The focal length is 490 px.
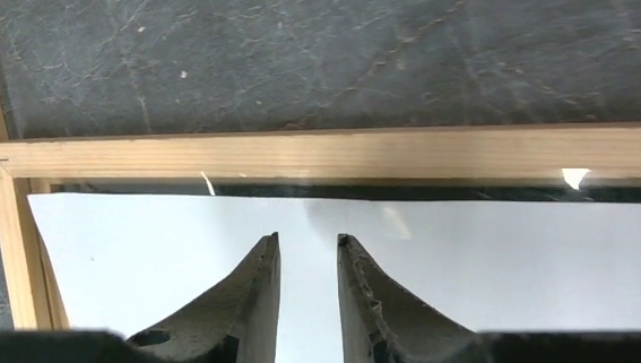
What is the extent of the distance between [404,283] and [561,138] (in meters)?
0.075

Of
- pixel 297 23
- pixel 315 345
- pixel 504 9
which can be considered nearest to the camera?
pixel 504 9

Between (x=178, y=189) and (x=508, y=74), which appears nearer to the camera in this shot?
(x=508, y=74)

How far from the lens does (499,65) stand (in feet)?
0.530

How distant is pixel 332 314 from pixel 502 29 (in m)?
0.121

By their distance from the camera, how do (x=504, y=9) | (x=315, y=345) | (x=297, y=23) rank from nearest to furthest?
(x=504, y=9) → (x=297, y=23) → (x=315, y=345)

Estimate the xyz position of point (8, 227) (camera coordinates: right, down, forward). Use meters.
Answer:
(-0.137, 0.020, 0.211)

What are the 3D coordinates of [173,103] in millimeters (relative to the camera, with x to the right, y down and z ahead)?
(-60, -32, 199)

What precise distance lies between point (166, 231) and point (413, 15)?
13.2cm

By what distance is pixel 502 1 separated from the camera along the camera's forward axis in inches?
6.21

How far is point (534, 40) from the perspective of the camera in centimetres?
15.7

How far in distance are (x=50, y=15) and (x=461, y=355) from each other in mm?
230

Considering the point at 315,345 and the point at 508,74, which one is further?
the point at 315,345

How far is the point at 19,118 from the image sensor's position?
8.78 inches

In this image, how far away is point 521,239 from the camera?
6.64 inches

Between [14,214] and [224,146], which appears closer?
[224,146]

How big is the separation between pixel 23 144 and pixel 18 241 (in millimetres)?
44

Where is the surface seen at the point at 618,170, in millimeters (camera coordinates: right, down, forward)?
(87, -3, 144)

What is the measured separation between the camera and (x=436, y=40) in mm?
166

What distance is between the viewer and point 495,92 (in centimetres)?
16.3

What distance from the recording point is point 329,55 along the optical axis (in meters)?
0.177

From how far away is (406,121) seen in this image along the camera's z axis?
0.570 ft

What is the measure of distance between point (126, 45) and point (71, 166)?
5.4 cm
